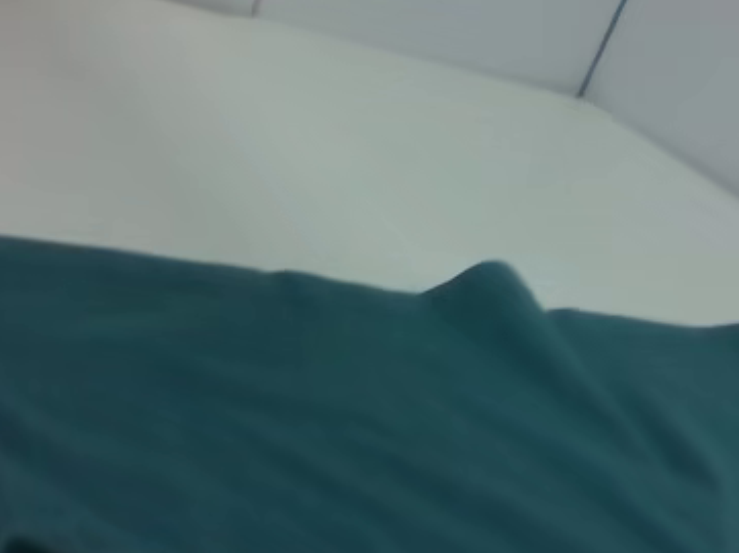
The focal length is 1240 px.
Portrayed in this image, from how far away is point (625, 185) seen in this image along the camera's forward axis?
100.5 centimetres

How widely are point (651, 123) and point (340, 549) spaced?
0.896 meters

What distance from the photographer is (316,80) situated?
0.930m

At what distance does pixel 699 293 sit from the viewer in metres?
0.809

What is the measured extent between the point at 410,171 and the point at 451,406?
333 mm

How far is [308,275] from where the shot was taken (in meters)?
0.573

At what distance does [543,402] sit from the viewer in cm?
54.7

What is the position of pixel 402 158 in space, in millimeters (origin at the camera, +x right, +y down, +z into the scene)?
(21, -77, 830)

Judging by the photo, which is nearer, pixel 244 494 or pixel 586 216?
pixel 244 494

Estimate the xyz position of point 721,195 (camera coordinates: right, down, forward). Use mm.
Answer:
(304, -69, 1099)

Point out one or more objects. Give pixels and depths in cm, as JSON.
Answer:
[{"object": "shirt", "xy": [412, 478], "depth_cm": 44.5}]

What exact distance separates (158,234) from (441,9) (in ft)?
2.051

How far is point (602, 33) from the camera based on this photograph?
1245mm

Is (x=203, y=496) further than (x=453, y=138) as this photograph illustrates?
No

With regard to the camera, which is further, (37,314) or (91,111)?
(91,111)

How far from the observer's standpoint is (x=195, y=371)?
45.8cm

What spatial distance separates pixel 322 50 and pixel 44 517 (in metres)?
0.727

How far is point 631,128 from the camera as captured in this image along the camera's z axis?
1.223 metres
